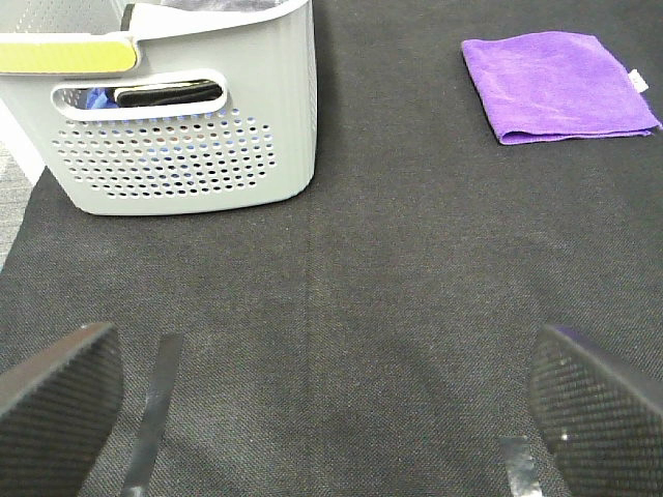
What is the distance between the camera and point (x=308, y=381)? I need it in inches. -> ~14.2 in.
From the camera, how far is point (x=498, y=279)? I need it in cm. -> ~40.6 cm.
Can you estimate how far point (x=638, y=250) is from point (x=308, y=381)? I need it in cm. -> ~28.7 cm.
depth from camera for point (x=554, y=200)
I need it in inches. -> ~18.0 in.
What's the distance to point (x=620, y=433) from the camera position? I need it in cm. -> ~8.3 cm.
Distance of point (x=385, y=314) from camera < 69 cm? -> Yes.
